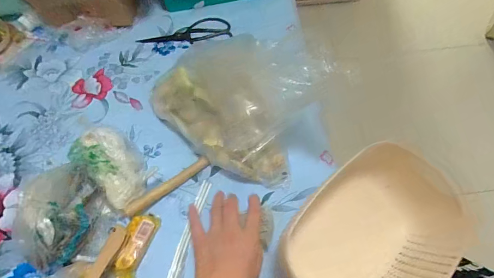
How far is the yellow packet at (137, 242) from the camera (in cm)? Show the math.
Edge pixels: (149, 214), (120, 270)
True size across the view ~ 9.5 cm
Apparent size = sqrt((149 - 120)**2 + (270 - 214)**2) = 63 px
Focal length ~ 330 px
Depth = focal length * true size / apparent size = 330 * 9.5 / 63 = 49.8 cm
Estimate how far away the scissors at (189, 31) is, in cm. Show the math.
Edge pixels: (136, 41), (229, 24)
True size across the view ~ 20.7 cm
Apparent size = sqrt((229 - 136)**2 + (41 - 24)**2) = 95 px
Depth = focal length * true size / apparent size = 330 * 20.7 / 95 = 71.9 cm
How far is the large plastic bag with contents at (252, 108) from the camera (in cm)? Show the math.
Edge pixels: (149, 100), (287, 159)
True size across the view ~ 26.5 cm
Apparent size = sqrt((287 - 149)**2 + (159 - 100)**2) = 150 px
Depth = focal length * true size / apparent size = 330 * 26.5 / 150 = 58.3 cm
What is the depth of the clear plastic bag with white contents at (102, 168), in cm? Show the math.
Edge pixels: (83, 132), (140, 196)
True size across the view ~ 13.9 cm
Apparent size = sqrt((140 - 83)**2 + (196 - 132)**2) = 86 px
Depth = focal length * true size / apparent size = 330 * 13.9 / 86 = 53.3 cm
